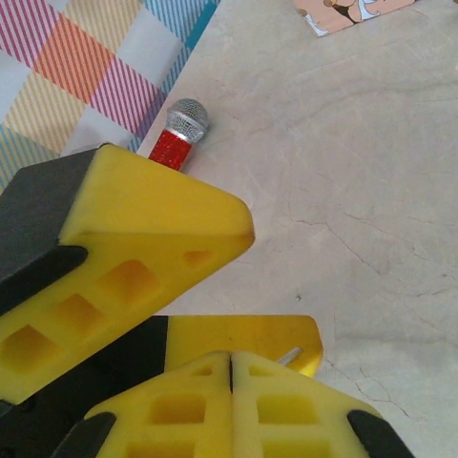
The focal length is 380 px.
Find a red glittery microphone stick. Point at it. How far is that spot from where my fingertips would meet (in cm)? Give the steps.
Where the fingertips would meet: at (230, 371), depth ≈ 9.3 cm
Red glittery microphone stick: at (187, 121), depth ≈ 41.9 cm
Ahead = object depth - fingertip depth = 41.9 - 9.3 = 32.6 cm
Right of the fingertips ≈ -4.3 cm
Down from the fingertips ≈ -15.7 cm
Straight-line distance = √(ahead² + right² + down²) = √(32.6² + (-4.3)² + (-15.7)²) = 36.4 cm
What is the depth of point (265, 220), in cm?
33.4
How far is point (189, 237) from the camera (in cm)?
7.2
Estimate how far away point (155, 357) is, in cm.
14.1
